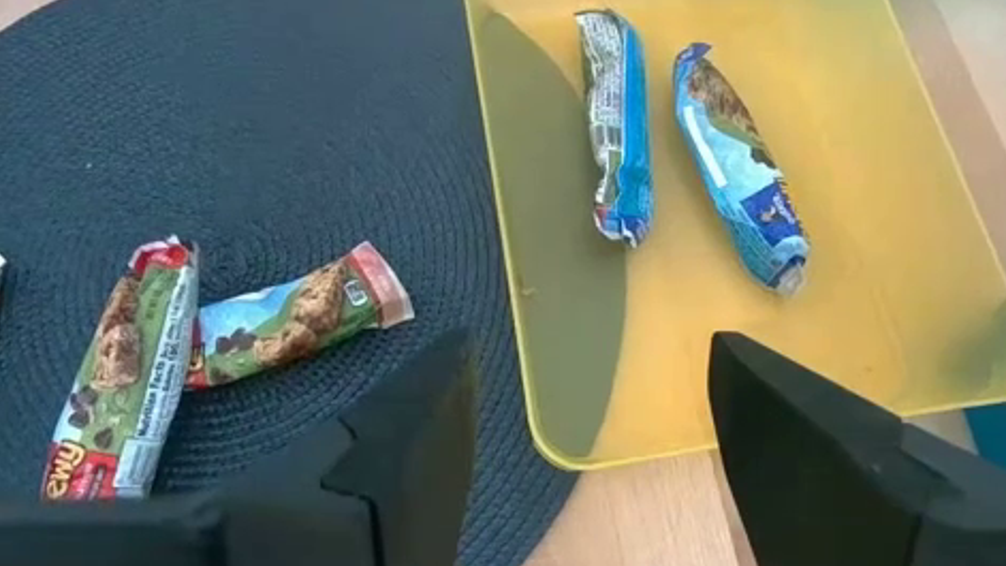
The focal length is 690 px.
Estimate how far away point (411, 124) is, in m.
0.352
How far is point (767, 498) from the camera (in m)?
0.086
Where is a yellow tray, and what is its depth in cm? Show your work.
Pixel: (910, 221)
Edges: (494, 194), (939, 120)
Size in pixels = √((939 − 494)² + (194 − 120)²) = 451 px
Physical size ≈ 19.6 cm
Distance = focal length × physical size ÷ size in pixels = 690 × 19.6 ÷ 451 = 30.0 cm
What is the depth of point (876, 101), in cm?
31.3
